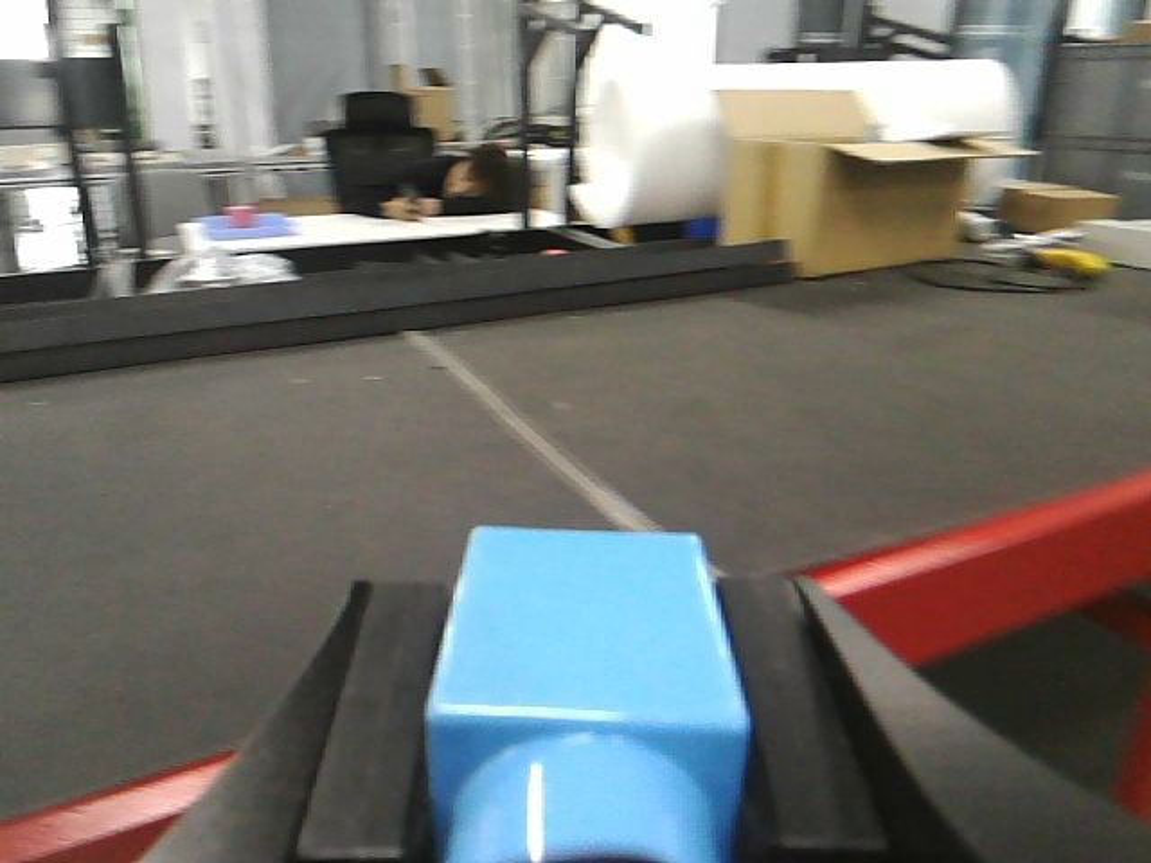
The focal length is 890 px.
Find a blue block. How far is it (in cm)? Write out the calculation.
Location: (585, 628)
Edge pixels: (428, 694), (745, 694)
Span in the image = 745 - 428 = 317 px
Actual span ≈ 3.0 cm
Depth = focal length · actual span / span in the image = 890 · 3.0 / 317 = 8.4 cm
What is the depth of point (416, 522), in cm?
78.8
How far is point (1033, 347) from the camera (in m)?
1.21
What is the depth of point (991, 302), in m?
1.47
